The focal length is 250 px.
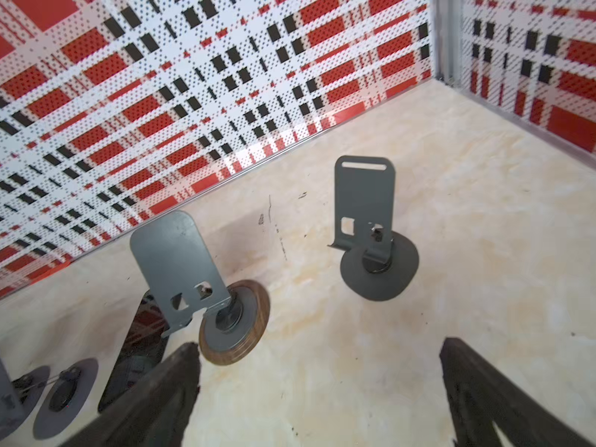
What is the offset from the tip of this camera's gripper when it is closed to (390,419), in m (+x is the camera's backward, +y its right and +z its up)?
(-0.095, 0.064, -0.094)

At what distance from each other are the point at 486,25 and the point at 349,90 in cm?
23.7

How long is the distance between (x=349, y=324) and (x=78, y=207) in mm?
649

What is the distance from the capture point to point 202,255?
0.837 ft

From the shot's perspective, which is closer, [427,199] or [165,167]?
[427,199]

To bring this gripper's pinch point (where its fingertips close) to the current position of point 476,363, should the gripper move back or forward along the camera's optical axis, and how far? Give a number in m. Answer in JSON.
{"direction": "back", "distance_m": 0.022}

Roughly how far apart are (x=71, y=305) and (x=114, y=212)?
0.205 meters

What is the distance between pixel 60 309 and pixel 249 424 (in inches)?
18.69

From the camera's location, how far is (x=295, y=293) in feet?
0.979

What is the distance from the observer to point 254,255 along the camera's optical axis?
0.366m

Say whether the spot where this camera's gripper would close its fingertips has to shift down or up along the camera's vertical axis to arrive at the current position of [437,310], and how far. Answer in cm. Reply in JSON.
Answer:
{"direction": "down", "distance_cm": 2.6}

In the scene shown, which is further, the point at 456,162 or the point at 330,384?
the point at 456,162

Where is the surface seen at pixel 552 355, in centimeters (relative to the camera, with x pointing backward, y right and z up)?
(-16.6, 18.5, -9.0)

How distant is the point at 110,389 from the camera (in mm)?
328

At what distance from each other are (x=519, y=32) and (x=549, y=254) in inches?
12.08

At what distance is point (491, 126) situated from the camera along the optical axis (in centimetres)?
31.5

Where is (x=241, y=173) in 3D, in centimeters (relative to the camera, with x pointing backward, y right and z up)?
(-54.0, -11.6, 10.0)

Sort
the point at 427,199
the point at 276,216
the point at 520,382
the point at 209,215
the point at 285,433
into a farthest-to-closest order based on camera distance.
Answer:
the point at 209,215 → the point at 276,216 → the point at 427,199 → the point at 285,433 → the point at 520,382

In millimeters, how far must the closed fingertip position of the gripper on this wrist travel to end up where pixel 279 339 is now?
191

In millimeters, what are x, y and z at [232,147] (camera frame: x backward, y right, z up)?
(-563, -142, 158)

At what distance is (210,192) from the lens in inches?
21.30

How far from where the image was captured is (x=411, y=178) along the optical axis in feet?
1.059

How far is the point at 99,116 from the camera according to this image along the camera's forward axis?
1.589 feet

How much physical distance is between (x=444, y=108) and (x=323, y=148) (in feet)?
0.679

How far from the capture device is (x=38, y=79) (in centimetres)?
43.5

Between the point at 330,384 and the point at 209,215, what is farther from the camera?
the point at 209,215

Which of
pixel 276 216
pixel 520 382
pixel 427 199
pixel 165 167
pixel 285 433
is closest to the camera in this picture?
pixel 520 382
